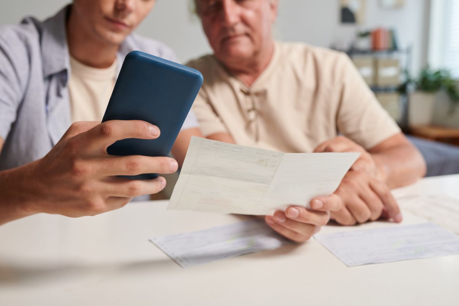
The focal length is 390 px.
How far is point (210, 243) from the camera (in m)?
0.725
